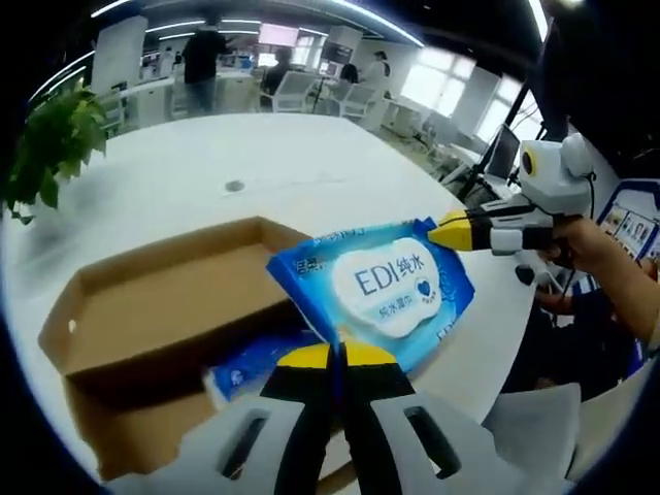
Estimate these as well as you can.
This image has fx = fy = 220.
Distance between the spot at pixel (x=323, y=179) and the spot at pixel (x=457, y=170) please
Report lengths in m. 2.009
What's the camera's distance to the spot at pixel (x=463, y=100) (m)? 3.259
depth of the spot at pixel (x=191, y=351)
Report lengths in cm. 13.3
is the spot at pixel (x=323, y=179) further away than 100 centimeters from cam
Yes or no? No.
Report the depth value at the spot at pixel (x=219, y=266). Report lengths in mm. 251
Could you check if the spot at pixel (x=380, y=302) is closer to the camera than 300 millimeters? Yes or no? Yes.
